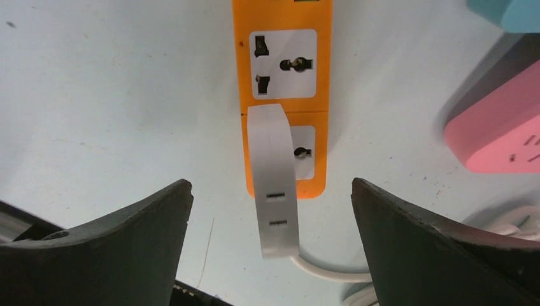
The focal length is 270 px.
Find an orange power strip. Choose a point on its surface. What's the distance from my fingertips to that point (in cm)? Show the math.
Where the fingertips would meet: at (271, 185), depth ≈ 14.9 cm
Orange power strip: at (282, 27), depth ≈ 13.3 cm
Forward = object depth - fingertip depth = 13.3 - 14.9 = -1.6 cm
Right of the fingertips ≈ 0.6 cm
Down from the fingertips ≈ -7.9 cm
Straight-line distance = √(forward² + right² + down²) = √((-1.6)² + 0.6² + (-7.9)²) = 8.1 cm
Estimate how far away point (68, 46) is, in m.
0.16
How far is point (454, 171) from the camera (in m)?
0.20
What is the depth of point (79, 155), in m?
0.19
